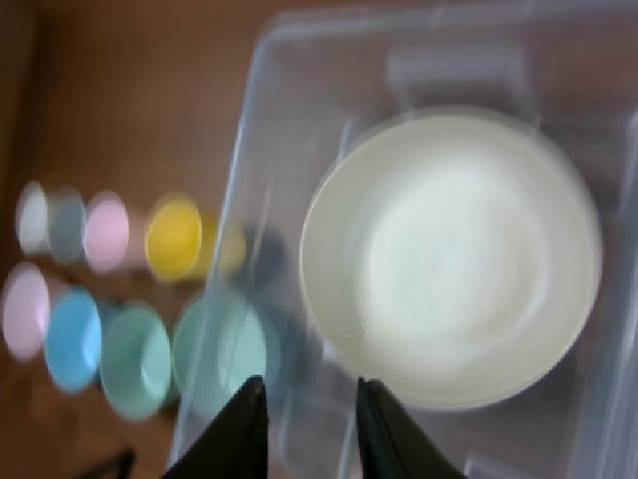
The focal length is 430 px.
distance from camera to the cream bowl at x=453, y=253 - 0.34 m.
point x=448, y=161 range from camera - 0.33 m.
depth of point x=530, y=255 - 0.30 m.
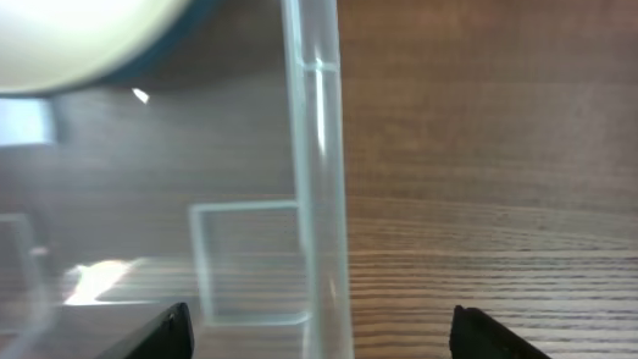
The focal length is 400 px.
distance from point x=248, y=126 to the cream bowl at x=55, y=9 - 0.11 m.
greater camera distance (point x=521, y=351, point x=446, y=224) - Point x=446, y=224.
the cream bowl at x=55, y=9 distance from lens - 0.19 m.
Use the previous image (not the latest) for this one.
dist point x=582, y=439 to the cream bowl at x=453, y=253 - 0.16 m.
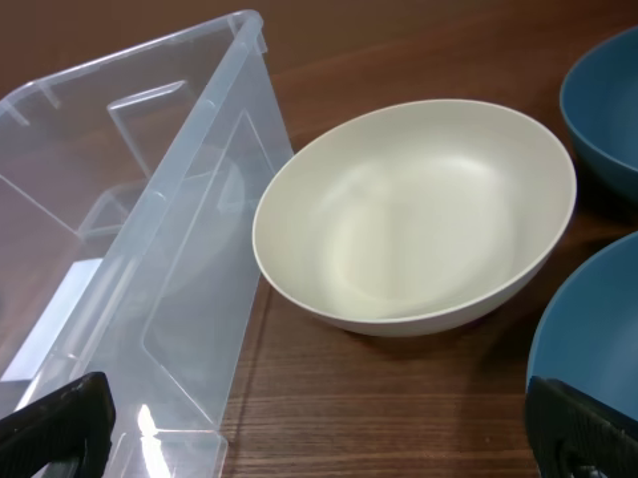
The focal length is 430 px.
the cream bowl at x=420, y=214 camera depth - 0.32 m.
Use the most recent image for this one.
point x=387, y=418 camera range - 0.23 m.
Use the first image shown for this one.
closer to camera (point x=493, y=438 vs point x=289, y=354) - Point x=493, y=438.
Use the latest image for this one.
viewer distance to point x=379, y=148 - 0.34 m.
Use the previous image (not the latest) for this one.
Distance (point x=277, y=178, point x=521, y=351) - 0.17 m.
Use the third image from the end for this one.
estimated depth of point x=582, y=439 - 0.31 m.
